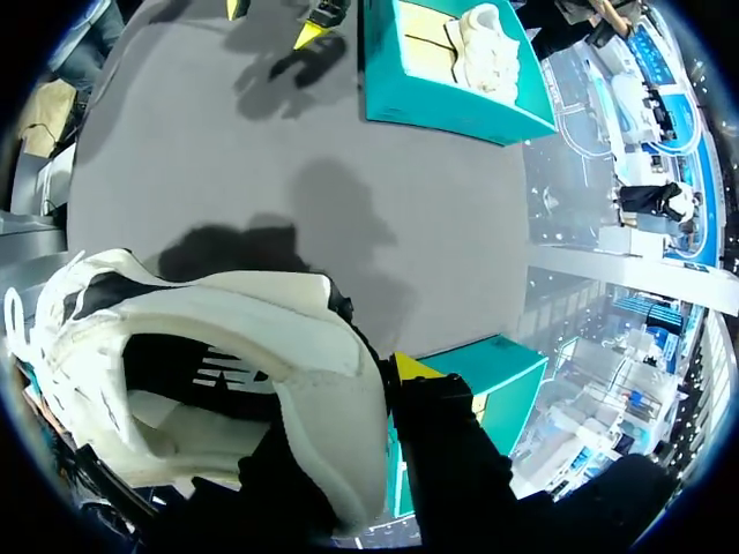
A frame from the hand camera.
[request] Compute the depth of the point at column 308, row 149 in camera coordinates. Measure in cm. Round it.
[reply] 31
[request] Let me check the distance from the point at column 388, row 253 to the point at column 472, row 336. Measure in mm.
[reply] 248
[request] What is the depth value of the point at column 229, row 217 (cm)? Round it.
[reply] 29
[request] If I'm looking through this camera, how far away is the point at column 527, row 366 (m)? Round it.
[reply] 0.33
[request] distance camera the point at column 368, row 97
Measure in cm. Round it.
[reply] 30
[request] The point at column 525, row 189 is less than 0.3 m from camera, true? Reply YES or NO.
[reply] NO
